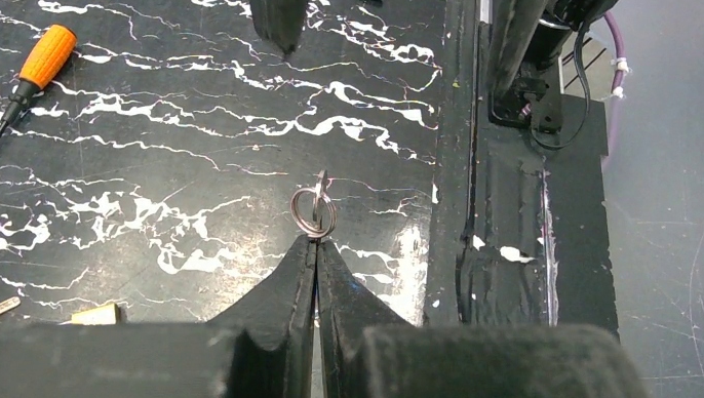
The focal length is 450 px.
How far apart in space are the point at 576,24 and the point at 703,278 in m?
0.242

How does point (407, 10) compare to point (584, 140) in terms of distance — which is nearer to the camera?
point (584, 140)

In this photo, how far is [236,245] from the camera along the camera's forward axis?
358 mm

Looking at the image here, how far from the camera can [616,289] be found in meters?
0.380

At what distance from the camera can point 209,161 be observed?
38.5 centimetres

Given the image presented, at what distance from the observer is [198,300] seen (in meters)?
0.336

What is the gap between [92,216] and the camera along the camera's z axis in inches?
13.84

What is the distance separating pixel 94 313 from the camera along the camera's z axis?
1.035 ft

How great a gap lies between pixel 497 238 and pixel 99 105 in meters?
0.380

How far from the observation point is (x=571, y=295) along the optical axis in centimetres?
37.3

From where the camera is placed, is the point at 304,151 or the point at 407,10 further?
the point at 407,10

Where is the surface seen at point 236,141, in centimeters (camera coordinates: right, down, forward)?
(-10.5, -5.3, 39.7)

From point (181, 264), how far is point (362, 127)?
0.202m

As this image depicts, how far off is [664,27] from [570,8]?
0.231 metres

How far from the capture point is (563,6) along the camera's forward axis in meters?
0.375

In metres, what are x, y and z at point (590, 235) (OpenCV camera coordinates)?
(0.207, 0.031, 0.398)

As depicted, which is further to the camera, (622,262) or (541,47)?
(541,47)
